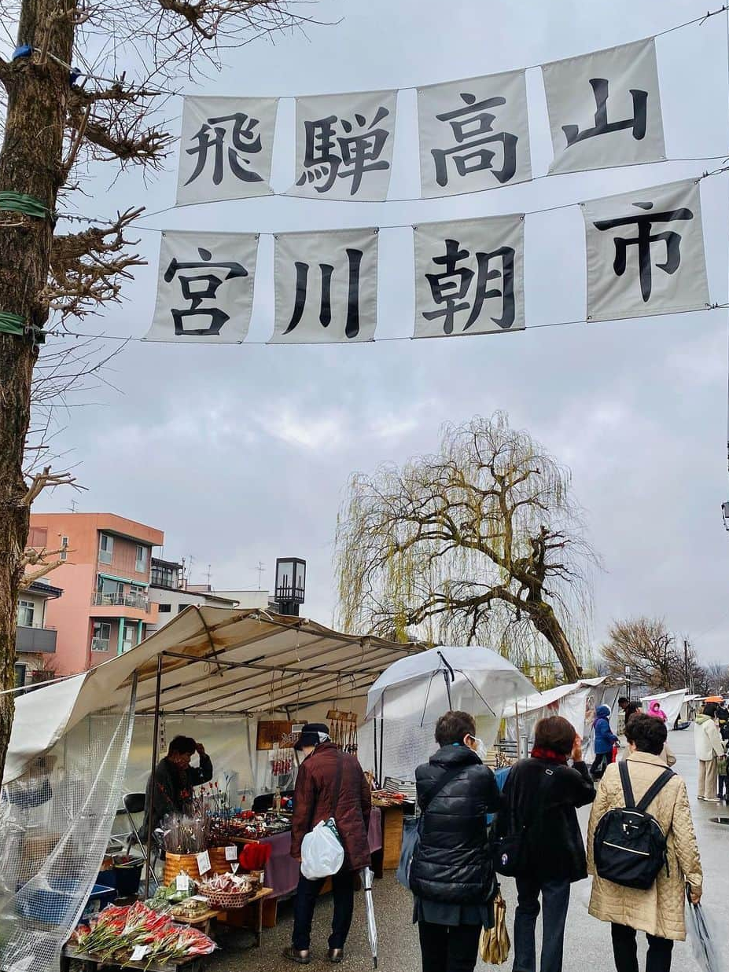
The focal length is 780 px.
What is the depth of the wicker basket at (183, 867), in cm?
590.2
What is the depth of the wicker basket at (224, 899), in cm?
565.2
